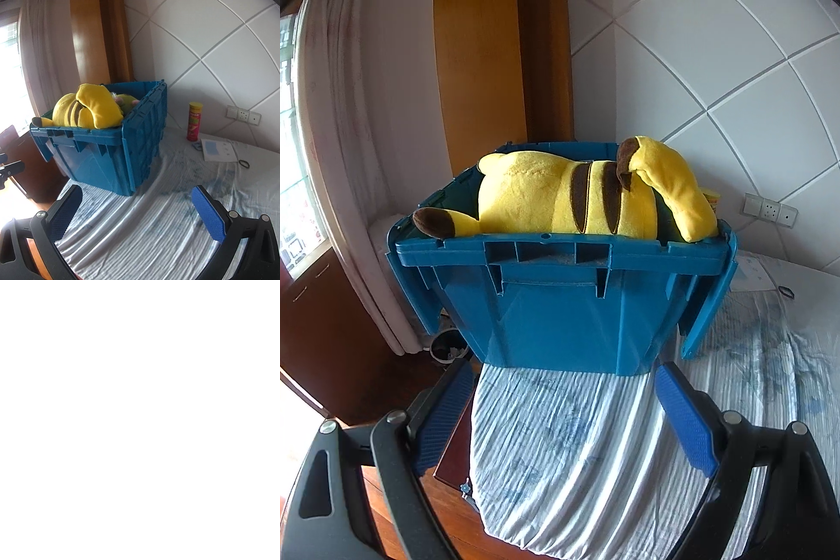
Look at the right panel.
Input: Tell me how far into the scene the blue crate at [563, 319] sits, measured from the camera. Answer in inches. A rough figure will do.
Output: Around 14 inches.
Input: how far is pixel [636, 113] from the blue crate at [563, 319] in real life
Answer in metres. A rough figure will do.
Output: Around 0.72 metres.
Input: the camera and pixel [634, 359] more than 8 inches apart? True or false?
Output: True.
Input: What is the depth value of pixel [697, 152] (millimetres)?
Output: Around 716 millimetres.
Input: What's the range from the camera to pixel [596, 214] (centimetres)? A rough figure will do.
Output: Around 25 centimetres.
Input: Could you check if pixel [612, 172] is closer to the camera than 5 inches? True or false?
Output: False.
